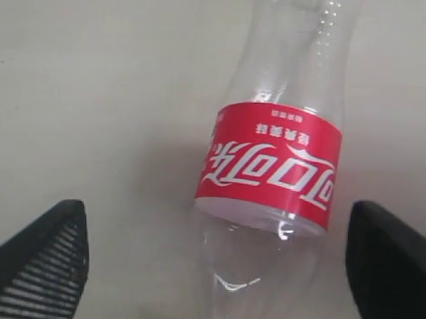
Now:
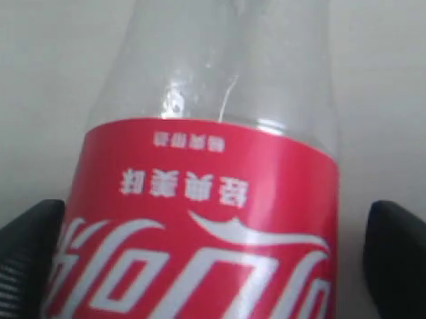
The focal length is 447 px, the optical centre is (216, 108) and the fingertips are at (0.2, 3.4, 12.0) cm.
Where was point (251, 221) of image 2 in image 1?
[309, 151]
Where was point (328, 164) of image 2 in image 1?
[338, 134]
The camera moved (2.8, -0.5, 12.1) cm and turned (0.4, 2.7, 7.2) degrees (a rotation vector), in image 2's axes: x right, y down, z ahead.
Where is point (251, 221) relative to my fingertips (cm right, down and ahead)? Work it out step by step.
Match in image 1: (309, 151)
Lens distortion: small
Corrected for the turn = (309, 151) rotated by (-0.4, -2.7, -7.2) degrees = (292, 143)
Disparity in y = 143 - 221 = -78 px
Pixels from centre = 143 - 108 = 35 px
Depth = (focal length * move down - pixels from centre * move ahead) / disparity = (447 * (-0.5) - 35 * 12.1) / (-78) = (-223.5 - 423.5) / (-78) = -647 / (-78) = 8.3 cm
Right of the camera = (x - centre x) * depth / focal length = (251 - 216) * 8.3 / 447 = 0.6 cm
Down from the camera = (y - centre y) * depth / focal length = (221 - 108) * 8.3 / 447 = 2.1 cm
Offset = (right, down, depth) - fingertips = (0.6, 2.1, 8.3) - (0.2, 3.4, 12.0) = (0.4, -1.3, -3.7) cm
Between the fingers? no
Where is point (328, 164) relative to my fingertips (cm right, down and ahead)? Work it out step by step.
Match in image 1: (338, 134)
Lens distortion: small
Corrected for the turn = (338, 134) rotated by (-0.4, -2.7, -7.2) degrees = (318, 123)
Disparity in y = 123 - 164 = -41 px
Pixels from centre = 123 - 108 = 15 px
Depth = (focal length * move down - pixels from centre * move ahead) / disparity = (447 * (-0.5) - 15 * 12.1) / (-41) = (-223.5 - 181.5) / (-41) = -405 / (-41) = 9.9 cm
Right of the camera = (x - centre x) * depth / focal length = (328 - 216) * 9.9 / 447 = 2.5 cm
Down from the camera = (y - centre y) * depth / focal length = (164 - 108) * 9.9 / 447 = 1.2 cm
Offset = (right, down, depth) - fingertips = (2.5, 1.2, 9.9) - (0.2, 3.4, 12.0) = (2.3, -2.2, -2.1) cm
Between the fingers? no
